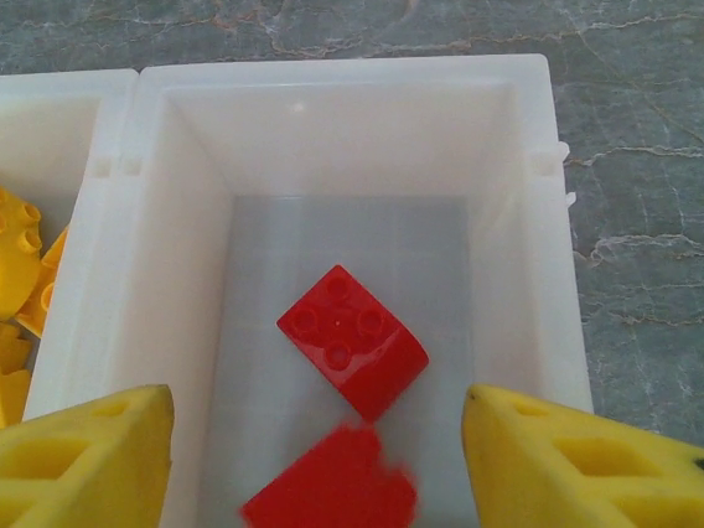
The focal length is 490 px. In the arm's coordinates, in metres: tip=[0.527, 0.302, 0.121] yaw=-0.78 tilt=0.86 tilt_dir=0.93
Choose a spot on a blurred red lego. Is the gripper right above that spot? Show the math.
Blurred red lego: pixel (331, 485)
Going straight down, the gripper lands at: (353, 417)
Gap right in the picture: about -0.006 m
Gap up in the picture: about -0.018 m
Picture right, in the arm's axes = (cos(yaw), sin(yaw)) = (cos(-0.78), sin(-0.78)) = (0.711, -0.703)
Picture up, in the arm's axes = (-sin(yaw), cos(yaw)) = (0.703, 0.711)
Move = gap right * picture right + gap up * picture up = -0.006 * (0.711, -0.703) + (-0.018) * (0.703, 0.711) = (-0.017, -0.009) m
Goal = tip + move = (0.527, 0.302) + (-0.017, -0.009) = (0.510, 0.293) m
Distance to move = sqrt((-0.017)^2 + (-0.009)^2) = 0.019 m
Lined up (within 0.02 m)? 0.019 < 0.02, so yes
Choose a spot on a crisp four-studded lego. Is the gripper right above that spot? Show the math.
Crisp four-studded lego: pixel (352, 340)
Going straight down, the gripper lands at: (353, 417)
Gap right in the picture: about 0.001 m
Gap up in the picture: about 0.025 m
Picture right, in the arm's axes = (cos(yaw), sin(yaw)) = (cos(-0.78), sin(-0.78)) = (0.711, -0.703)
Picture up, in the arm's axes = (-sin(yaw), cos(yaw)) = (0.703, 0.711)
Move = gap right * picture right + gap up * picture up = 0.001 * (0.711, -0.703) + 0.025 * (0.703, 0.711) = (0.018, 0.017) m
Goal = tip + move = (0.527, 0.302) + (0.018, 0.017) = (0.545, 0.319) m
Distance to move = sqrt(0.018^2 + 0.017^2) = 0.025 m
Lined up (within 0.02 m)? 0.025 >= 0.02, so no
